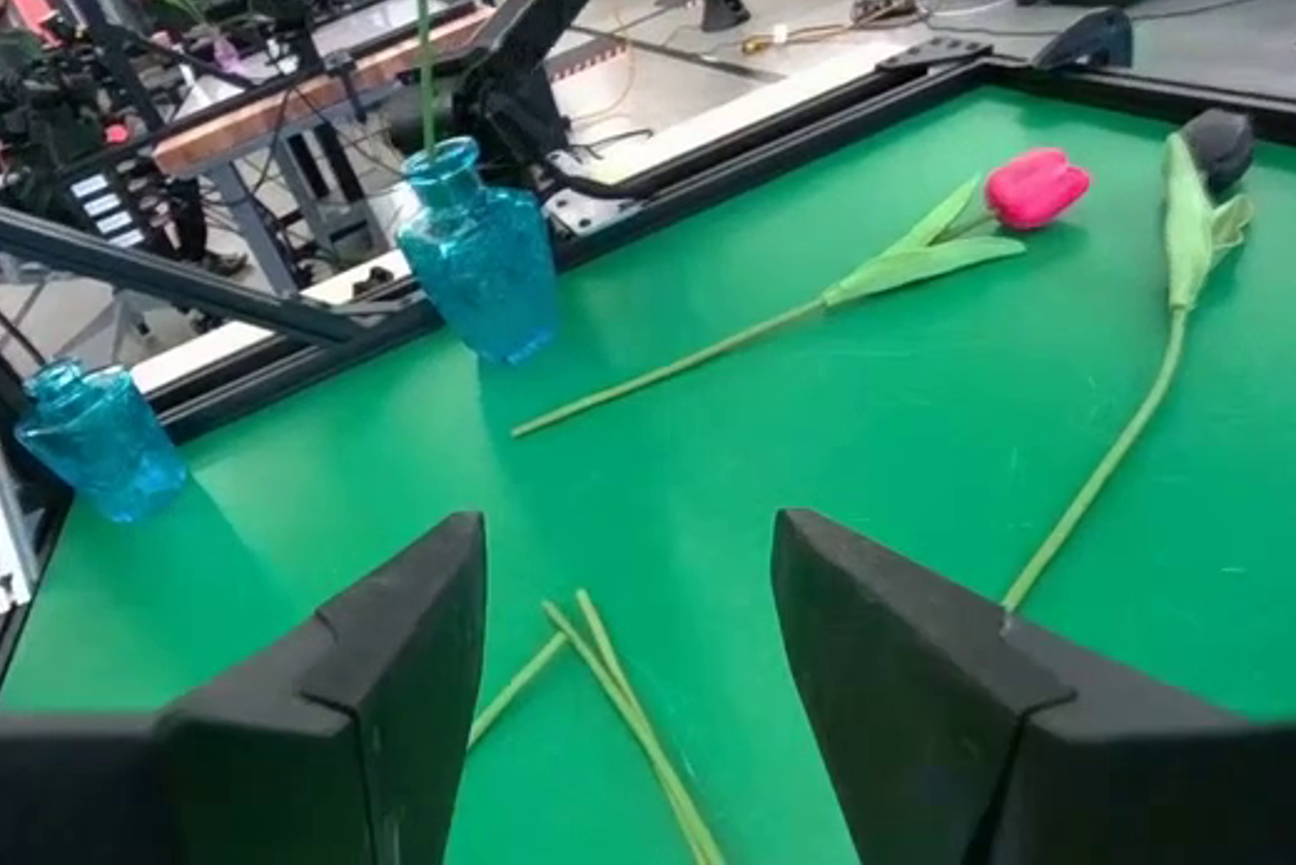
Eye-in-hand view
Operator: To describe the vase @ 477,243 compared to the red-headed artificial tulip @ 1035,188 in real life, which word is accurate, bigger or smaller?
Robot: Bigger
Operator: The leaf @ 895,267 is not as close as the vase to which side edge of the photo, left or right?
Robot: Left
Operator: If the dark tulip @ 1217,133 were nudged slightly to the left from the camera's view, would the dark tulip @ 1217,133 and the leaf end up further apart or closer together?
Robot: Closer together
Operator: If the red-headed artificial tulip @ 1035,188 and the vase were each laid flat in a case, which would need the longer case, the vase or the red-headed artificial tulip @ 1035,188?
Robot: The vase
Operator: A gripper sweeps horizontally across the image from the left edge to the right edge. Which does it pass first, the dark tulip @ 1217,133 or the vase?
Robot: The vase
